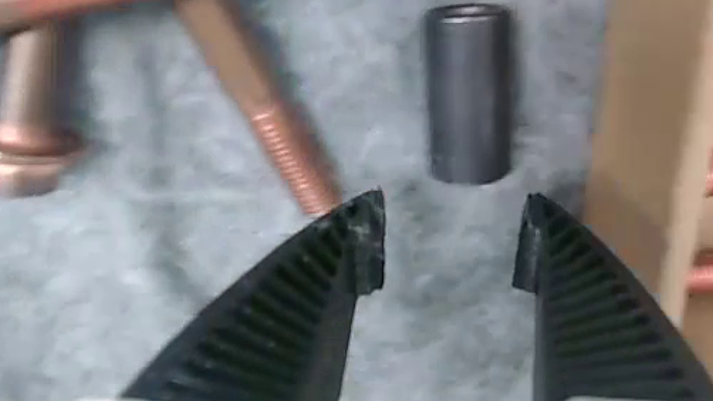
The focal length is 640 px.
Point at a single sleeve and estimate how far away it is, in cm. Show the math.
Pixel: (469, 111)
Endpoints: (470, 4), (470, 184)
Apparent size = 184 - 4 = 180 px
Real size ≈ 3.8 cm
Depth = focal length * real size / apparent size = 640 * 3.8 / 180 = 13.5 cm
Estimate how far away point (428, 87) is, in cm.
13.5
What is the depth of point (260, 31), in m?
0.13
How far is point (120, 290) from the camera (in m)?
0.14
